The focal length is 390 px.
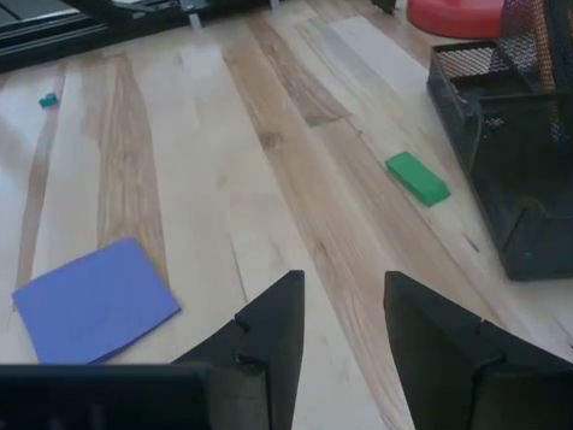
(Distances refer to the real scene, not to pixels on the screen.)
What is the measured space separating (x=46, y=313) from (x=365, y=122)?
263mm

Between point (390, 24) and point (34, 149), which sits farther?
point (390, 24)

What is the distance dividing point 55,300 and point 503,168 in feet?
0.99

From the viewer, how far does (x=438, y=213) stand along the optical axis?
0.25m

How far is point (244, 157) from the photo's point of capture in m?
0.32

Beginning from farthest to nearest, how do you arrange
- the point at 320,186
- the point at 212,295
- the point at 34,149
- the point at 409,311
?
the point at 34,149
the point at 320,186
the point at 212,295
the point at 409,311

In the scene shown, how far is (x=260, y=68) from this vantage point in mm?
413

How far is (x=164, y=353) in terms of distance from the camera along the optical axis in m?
0.22

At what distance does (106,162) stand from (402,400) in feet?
0.97

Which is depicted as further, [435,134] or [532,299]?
[435,134]

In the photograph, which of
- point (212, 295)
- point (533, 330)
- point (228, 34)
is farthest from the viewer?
point (228, 34)

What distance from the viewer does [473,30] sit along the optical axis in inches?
15.10

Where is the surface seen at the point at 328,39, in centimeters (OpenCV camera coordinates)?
(4.7, -19.6, 43.5)

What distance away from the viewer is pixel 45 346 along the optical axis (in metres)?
0.23

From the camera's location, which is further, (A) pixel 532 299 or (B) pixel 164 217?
(B) pixel 164 217

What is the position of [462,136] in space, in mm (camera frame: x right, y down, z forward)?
(123, -55, 266)

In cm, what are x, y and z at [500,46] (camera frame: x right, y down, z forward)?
(17.2, -13.6, 30.4)

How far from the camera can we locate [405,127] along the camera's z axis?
12.34 inches

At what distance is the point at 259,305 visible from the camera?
8.2cm

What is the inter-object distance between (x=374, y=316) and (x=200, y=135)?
22.3 centimetres

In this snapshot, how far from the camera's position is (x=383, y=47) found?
405mm

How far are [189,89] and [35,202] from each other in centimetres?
17.7

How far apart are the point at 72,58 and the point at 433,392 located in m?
0.57
